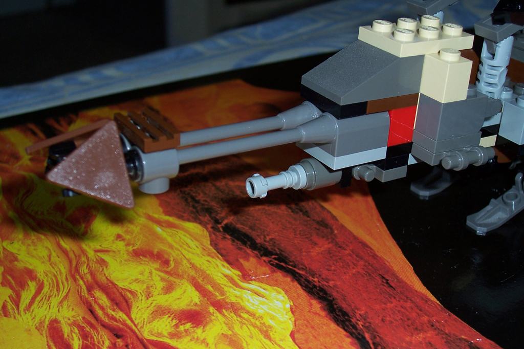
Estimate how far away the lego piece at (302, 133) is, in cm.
17.2
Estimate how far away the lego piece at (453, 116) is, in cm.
19.3
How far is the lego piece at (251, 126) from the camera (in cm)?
17.8
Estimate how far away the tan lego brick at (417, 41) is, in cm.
19.1
